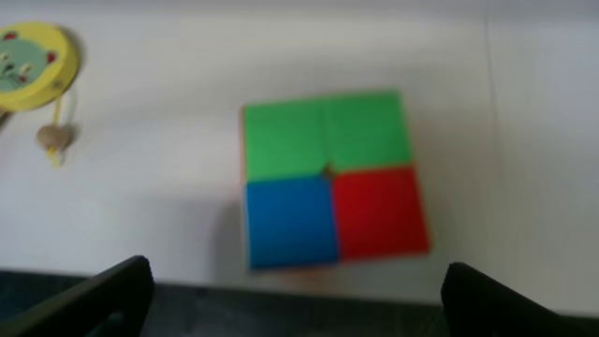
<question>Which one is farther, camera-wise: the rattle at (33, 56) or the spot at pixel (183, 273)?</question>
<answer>the rattle at (33, 56)</answer>
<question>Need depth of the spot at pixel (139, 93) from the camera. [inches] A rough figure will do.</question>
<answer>~6 inches</answer>
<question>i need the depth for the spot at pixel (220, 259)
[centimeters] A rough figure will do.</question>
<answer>~13 centimeters</answer>
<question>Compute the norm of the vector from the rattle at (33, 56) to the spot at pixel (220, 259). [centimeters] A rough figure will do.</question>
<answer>~14 centimeters</answer>
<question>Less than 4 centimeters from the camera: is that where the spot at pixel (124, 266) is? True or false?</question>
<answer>false</answer>
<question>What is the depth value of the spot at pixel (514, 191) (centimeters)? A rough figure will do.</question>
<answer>~14 centimeters</answer>
